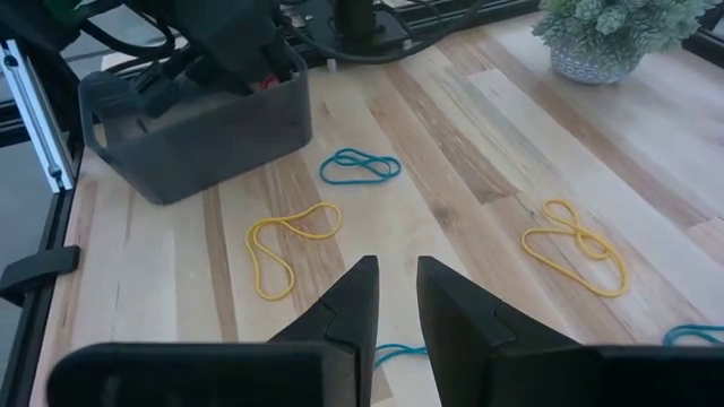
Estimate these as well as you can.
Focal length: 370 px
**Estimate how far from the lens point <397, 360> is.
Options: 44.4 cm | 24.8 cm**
24.8 cm

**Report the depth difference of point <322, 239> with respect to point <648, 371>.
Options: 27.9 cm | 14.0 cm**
27.9 cm

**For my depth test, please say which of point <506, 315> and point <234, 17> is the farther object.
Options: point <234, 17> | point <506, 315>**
point <234, 17>

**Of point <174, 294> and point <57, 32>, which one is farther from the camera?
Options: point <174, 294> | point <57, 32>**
point <174, 294>

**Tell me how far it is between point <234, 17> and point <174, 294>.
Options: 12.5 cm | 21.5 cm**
21.5 cm

